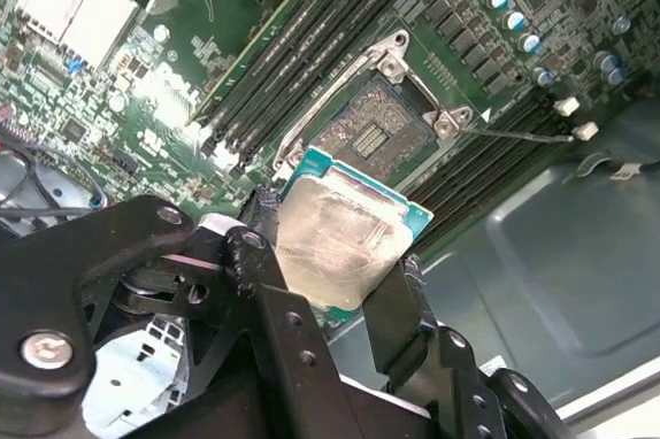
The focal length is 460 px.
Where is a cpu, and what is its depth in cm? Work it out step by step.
Location: (343, 241)
Opposite edges: (279, 202), (390, 269)
Size in the image = √((390 - 279)² + (269 - 202)²) = 130 px
Physical size ≈ 4.2 cm
Depth = focal length × physical size / size in the image = 460 × 4.2 / 130 = 14.9 cm
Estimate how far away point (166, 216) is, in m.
0.102
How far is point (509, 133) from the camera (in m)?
0.255
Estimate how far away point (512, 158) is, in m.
0.269
